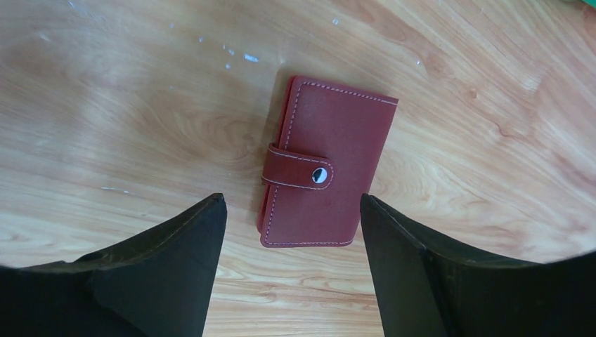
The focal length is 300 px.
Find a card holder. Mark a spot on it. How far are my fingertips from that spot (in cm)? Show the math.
Where the fingertips would meet: at (282, 203), depth ≈ 14.9 cm
Card holder: at (323, 152), depth ≈ 18.0 cm
Forward = object depth - fingertip depth = 18.0 - 14.9 = 3.1 cm
Right of the fingertips ≈ 2.3 cm
Down from the fingertips ≈ -2.6 cm
Straight-line distance = sqrt(forward^2 + right^2 + down^2) = sqrt(3.1^2 + 2.3^2 + (-2.6)^2) = 4.7 cm
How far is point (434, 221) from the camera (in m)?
0.272
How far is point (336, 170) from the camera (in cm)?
18.9
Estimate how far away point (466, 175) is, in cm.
26.5
